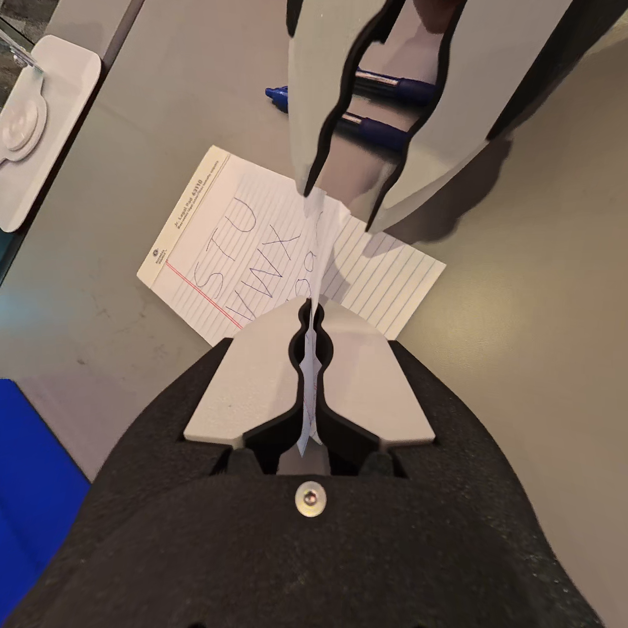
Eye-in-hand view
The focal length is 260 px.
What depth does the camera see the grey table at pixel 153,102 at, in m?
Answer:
0.252 m.
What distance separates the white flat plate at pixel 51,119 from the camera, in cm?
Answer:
30.3 cm.
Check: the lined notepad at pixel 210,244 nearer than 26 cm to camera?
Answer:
Yep.
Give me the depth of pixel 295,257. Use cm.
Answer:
17.9 cm.
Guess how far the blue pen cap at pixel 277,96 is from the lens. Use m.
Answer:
0.191 m.
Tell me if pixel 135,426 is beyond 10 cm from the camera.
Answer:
Nope.
